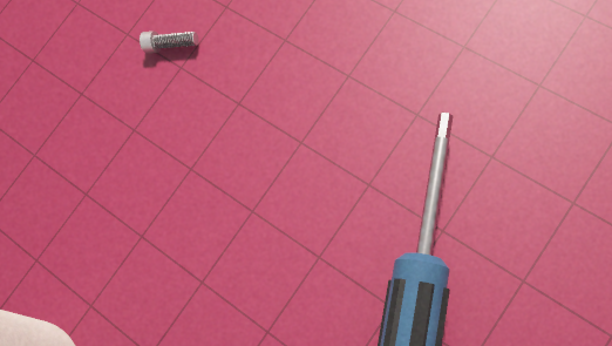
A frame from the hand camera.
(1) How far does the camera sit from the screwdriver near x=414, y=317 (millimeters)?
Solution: 193 mm
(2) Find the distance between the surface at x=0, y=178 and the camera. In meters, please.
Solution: 0.28 m
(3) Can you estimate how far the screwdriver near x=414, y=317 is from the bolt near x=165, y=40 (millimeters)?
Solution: 163 mm
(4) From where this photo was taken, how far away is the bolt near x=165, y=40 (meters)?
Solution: 0.27 m
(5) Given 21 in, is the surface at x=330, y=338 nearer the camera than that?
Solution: yes
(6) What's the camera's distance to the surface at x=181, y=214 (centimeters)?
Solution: 25 cm
